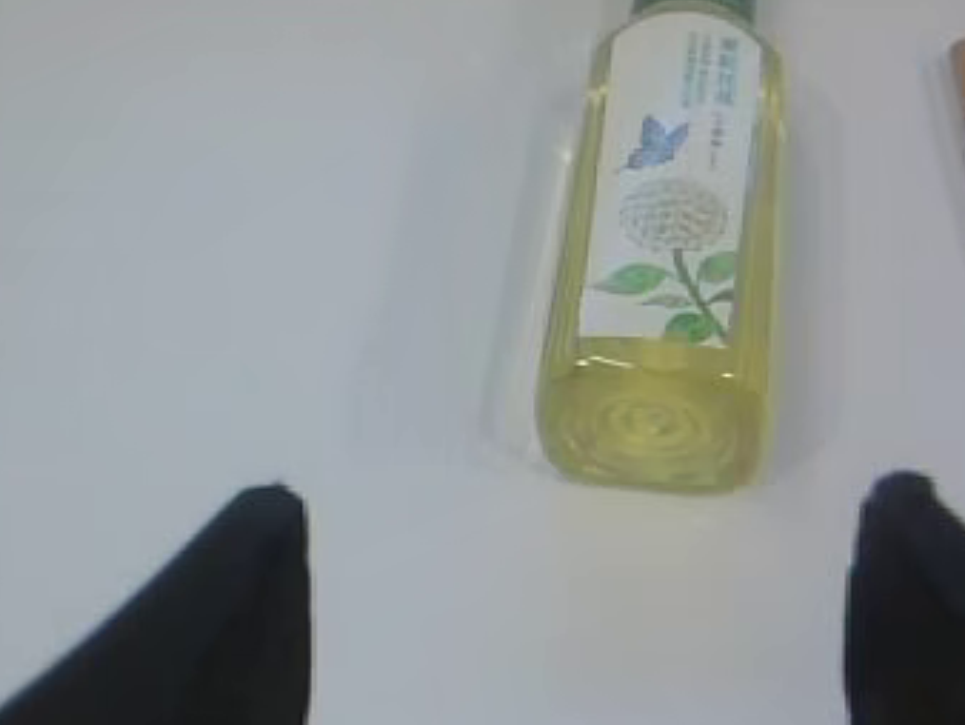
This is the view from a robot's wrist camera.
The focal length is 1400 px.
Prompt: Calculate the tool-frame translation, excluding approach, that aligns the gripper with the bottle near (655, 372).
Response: 2.1 cm right / 8.7 cm down

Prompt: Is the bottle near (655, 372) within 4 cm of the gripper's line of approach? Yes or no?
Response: no

